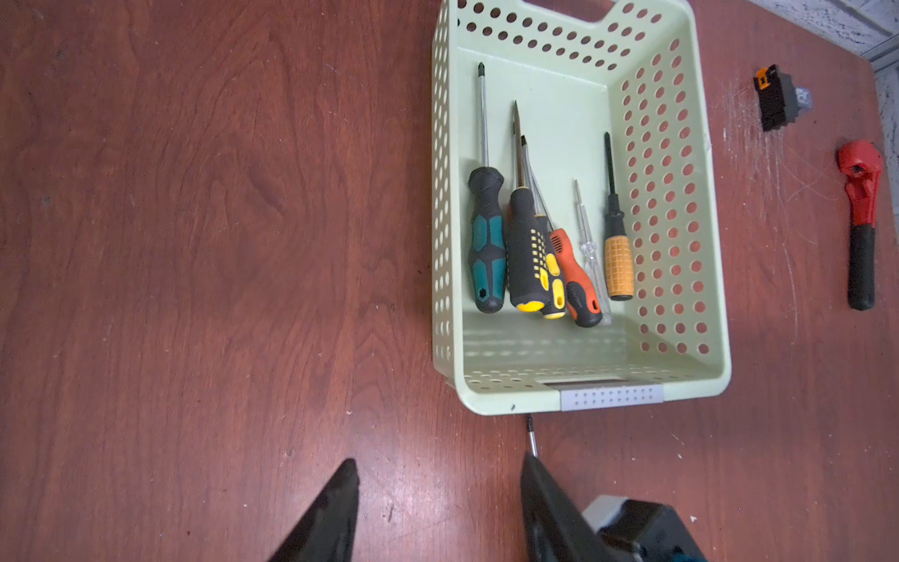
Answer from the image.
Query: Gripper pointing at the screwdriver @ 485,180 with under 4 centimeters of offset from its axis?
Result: Nope.
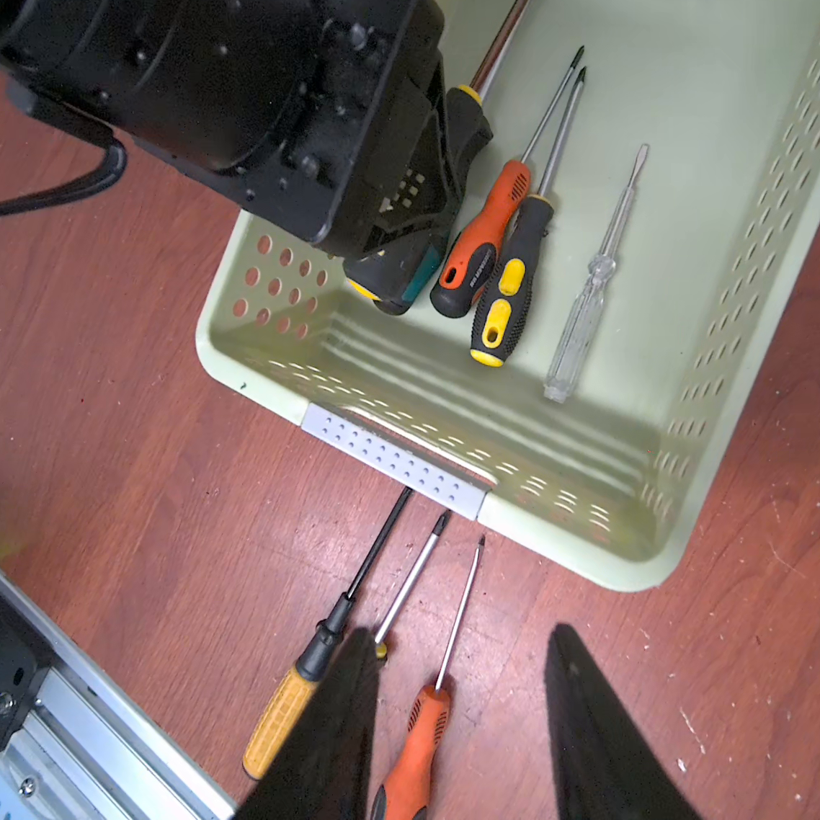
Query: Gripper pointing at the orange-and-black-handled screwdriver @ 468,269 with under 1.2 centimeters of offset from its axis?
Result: Nope.
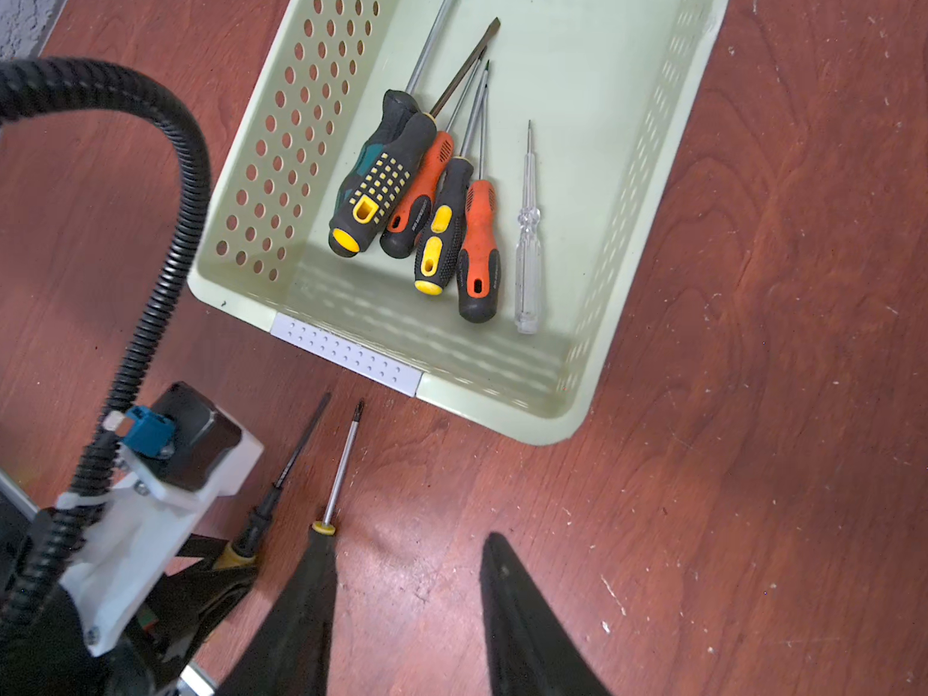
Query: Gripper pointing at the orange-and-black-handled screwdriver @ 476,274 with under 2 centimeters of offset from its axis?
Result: Nope.
